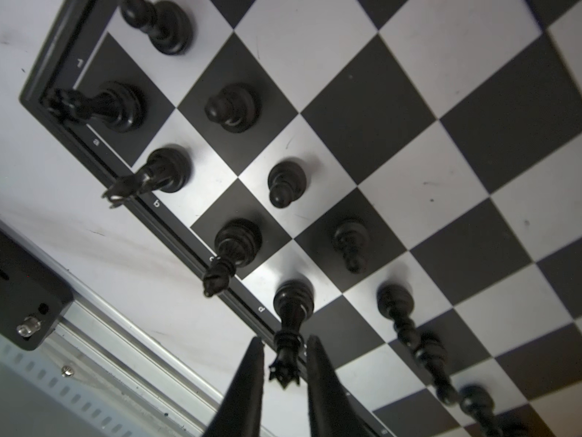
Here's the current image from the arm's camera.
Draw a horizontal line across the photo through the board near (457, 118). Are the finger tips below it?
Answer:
yes
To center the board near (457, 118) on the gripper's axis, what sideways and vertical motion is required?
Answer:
right 65mm, then up 75mm
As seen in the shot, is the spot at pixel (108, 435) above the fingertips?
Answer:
no
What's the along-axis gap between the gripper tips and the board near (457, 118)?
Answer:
~31mm
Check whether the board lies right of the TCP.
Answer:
yes
